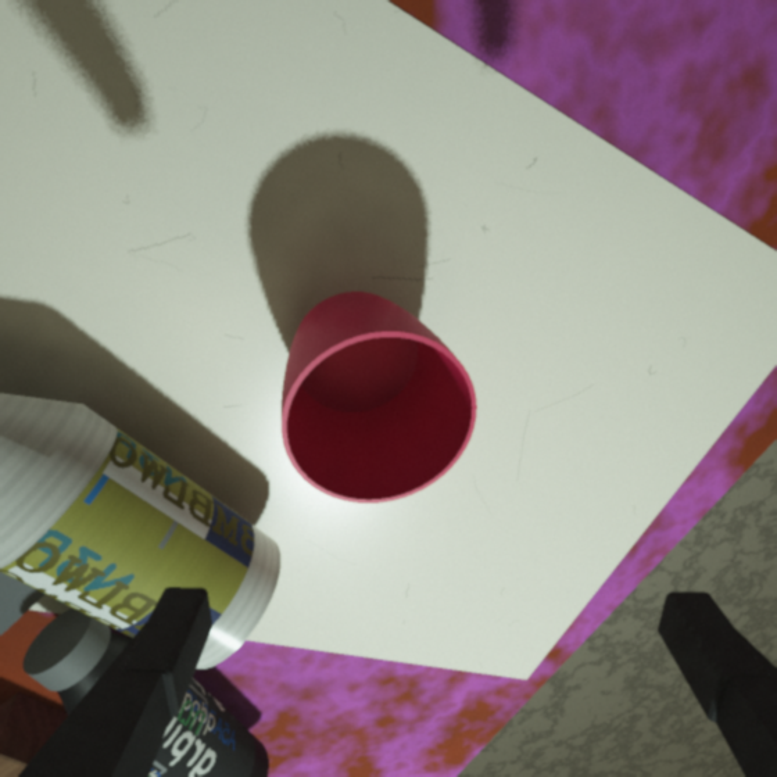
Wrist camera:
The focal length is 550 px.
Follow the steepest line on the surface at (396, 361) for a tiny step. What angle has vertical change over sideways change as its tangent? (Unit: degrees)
about 0°
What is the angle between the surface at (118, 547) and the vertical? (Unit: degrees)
about 60°
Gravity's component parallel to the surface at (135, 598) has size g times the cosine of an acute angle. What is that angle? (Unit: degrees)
about 84°
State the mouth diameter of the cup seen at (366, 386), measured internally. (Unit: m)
about 0.06 m
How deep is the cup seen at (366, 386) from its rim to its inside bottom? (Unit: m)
about 0.05 m
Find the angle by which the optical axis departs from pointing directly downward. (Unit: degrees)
about 30°
